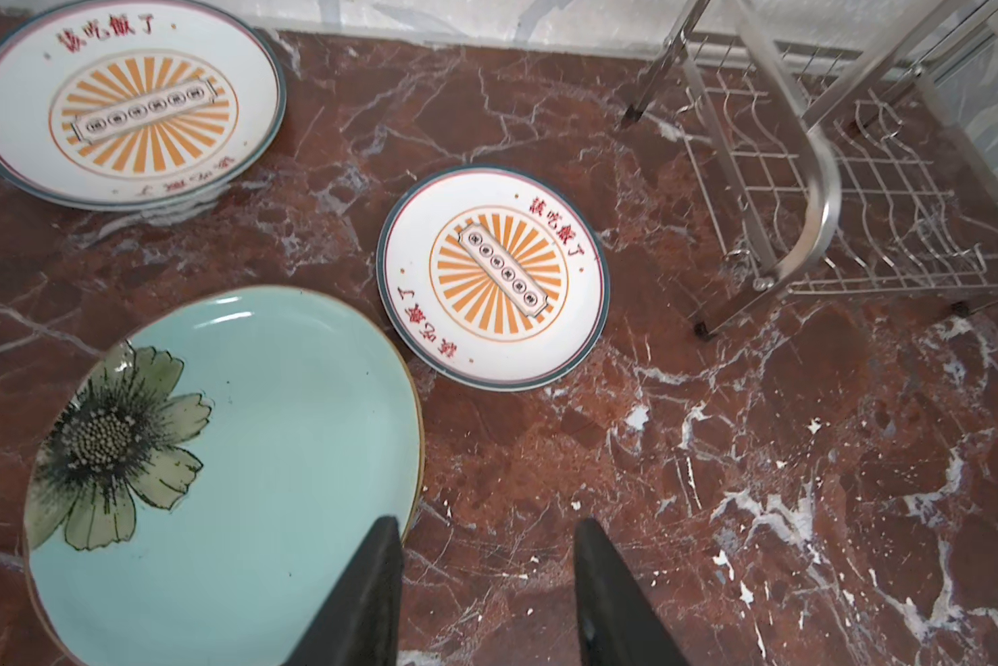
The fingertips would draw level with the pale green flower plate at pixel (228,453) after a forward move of 13.5 cm.
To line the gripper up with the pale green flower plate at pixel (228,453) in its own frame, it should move 15.6 cm to the left and 11.4 cm down.
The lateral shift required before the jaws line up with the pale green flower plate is 15.6 cm to the left.
